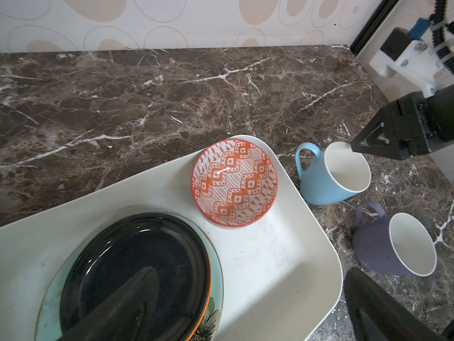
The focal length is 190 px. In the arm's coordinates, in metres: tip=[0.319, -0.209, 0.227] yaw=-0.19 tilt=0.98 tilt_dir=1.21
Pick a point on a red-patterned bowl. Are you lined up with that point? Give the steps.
Red-patterned bowl: pixel (234, 176)
Where the gripper would land, going straight down: (213, 280)
Gap right in the image ≈ 0.020 m
Gap up in the image ≈ 0.138 m
Image right, in the arm's axes = (cos(yaw), sin(yaw)) = (cos(-0.19), sin(-0.19)) = (0.982, -0.189)
Image up, in the arm's axes = (-sin(yaw), cos(yaw)) = (0.189, 0.982)
Move = gap right * image right + gap up * image up = 0.020 * (0.982, -0.189) + 0.138 * (0.189, 0.982) = (0.046, 0.132) m
Goal = tip + move = (0.319, -0.209) + (0.046, 0.132) = (0.365, -0.077) m
Length of the move = sqrt(0.046^2 + 0.132^2) = 0.140 m
Lined up (within 0.02 m)? 0.140 >= 0.02, so no
